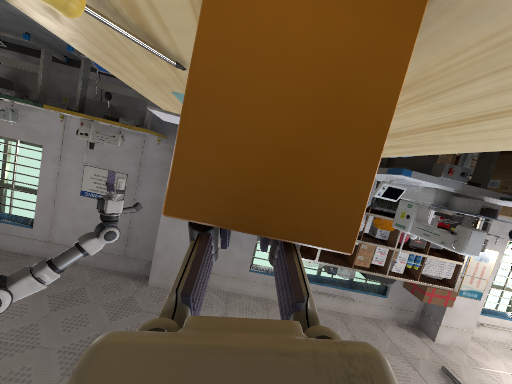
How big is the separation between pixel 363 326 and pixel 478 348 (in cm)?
203.8

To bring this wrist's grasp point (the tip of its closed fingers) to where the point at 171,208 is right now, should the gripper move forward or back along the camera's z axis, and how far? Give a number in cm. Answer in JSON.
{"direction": "back", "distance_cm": 5.5}

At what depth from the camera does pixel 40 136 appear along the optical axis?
2976 millimetres

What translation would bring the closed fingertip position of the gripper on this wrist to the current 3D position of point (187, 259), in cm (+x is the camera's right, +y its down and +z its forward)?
(-2.1, 1.9, -5.4)

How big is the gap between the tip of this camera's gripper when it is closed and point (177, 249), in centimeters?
325.7

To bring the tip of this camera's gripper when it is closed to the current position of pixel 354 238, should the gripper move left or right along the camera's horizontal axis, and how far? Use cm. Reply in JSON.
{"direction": "right", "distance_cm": 4.6}

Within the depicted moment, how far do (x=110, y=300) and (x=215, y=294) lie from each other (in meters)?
1.376

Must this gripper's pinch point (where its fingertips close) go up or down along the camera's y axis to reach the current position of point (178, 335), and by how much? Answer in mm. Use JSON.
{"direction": "down", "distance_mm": 26}

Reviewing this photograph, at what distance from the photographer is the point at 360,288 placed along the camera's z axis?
3.561 m

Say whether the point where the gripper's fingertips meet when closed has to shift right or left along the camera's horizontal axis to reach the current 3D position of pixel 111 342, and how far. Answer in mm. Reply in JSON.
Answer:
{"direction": "left", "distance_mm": 26}

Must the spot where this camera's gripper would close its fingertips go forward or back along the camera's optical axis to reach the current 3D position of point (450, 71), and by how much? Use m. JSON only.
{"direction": "forward", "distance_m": 0.022}

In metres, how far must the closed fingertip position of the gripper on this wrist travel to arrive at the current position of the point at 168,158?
3.284

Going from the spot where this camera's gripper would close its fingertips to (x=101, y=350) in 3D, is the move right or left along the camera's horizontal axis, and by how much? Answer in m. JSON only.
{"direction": "left", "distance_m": 0.027}

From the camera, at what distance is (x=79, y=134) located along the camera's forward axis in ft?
8.581

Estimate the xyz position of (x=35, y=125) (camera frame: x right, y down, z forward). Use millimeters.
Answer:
(-3095, -933, 2954)

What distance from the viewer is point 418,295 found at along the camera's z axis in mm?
3215

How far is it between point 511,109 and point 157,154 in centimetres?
339.3

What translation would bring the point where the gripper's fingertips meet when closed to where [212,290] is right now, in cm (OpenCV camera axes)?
(-68.9, 156.4, 322.2)

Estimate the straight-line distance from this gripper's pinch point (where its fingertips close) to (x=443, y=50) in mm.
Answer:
164

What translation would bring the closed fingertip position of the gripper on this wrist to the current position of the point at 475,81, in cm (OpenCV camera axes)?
(17.5, -9.3, 2.6)
